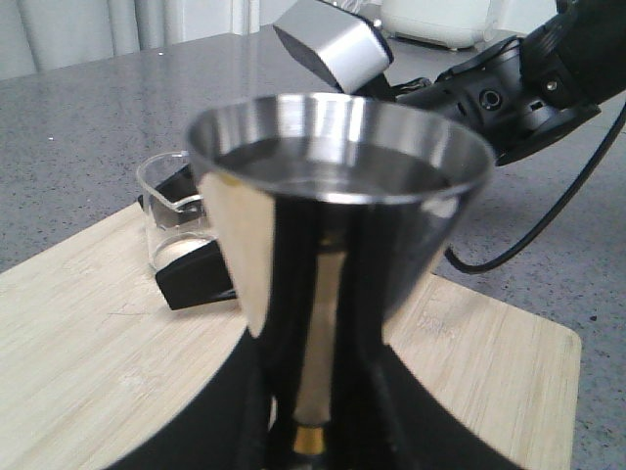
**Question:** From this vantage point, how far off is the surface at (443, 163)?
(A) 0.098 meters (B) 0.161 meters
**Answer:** A

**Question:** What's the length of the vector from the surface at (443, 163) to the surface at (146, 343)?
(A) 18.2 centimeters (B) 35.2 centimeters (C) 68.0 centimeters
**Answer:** A

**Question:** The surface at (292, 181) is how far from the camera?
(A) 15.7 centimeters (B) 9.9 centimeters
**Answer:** B

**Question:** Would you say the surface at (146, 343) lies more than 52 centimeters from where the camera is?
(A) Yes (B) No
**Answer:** B

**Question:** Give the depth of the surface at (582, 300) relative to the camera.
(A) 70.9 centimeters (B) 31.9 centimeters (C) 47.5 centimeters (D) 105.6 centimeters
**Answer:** B

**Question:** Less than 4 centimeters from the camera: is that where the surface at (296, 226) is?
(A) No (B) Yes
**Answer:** A

